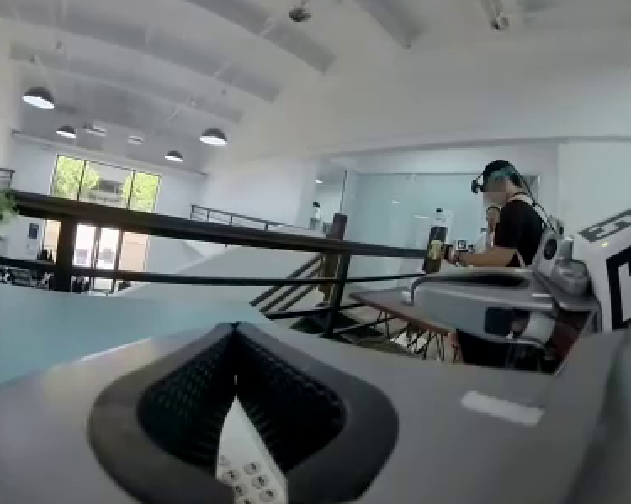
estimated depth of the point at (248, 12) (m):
2.48
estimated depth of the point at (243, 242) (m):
1.03
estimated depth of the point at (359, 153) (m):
3.57
